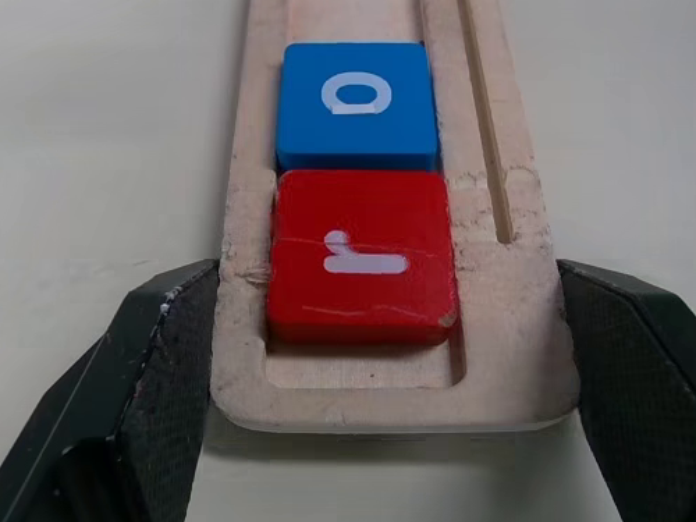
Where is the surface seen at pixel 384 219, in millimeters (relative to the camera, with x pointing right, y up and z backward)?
(6, 7, -96)

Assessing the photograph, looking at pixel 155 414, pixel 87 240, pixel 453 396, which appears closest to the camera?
pixel 155 414

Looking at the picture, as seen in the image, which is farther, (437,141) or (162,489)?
(437,141)

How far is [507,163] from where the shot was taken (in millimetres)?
109

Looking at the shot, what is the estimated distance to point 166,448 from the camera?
0.232 ft

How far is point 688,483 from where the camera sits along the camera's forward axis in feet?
0.209

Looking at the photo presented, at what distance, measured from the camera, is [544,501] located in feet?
0.288

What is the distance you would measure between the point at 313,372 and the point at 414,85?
2.40 inches

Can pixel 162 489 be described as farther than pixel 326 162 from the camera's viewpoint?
No

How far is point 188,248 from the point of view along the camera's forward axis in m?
0.109

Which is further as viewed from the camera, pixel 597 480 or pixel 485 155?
pixel 485 155

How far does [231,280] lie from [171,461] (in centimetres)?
3.3

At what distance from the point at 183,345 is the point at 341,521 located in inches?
1.45

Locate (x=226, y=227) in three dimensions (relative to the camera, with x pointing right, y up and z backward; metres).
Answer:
(-0.022, 0.006, -0.100)

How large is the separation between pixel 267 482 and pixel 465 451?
3.2 centimetres

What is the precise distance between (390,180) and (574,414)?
51 mm

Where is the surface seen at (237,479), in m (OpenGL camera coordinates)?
(-0.018, -0.035, -0.088)

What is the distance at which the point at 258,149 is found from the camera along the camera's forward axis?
0.109 meters

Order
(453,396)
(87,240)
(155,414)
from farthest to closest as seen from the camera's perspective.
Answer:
(87,240) → (453,396) → (155,414)

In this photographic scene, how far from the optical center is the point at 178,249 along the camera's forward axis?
10.8 centimetres

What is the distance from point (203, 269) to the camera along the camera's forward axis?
0.090 meters

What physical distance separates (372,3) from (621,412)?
0.358 feet

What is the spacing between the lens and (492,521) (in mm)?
86
